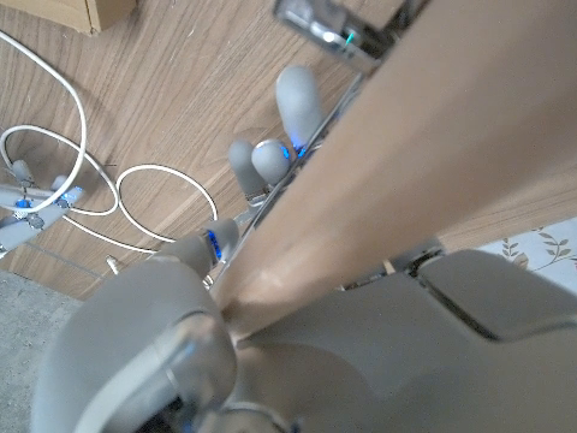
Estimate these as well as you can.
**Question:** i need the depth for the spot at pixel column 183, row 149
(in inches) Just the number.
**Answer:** 13.2

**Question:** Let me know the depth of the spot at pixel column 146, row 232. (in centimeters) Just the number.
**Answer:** 47.1

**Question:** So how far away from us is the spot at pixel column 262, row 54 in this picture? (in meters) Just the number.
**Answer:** 0.255

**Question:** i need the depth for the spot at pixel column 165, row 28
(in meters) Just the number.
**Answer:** 0.241

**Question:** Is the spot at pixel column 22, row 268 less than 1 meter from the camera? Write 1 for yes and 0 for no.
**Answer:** 1

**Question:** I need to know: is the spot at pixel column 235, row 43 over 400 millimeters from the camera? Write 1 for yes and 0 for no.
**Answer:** 0

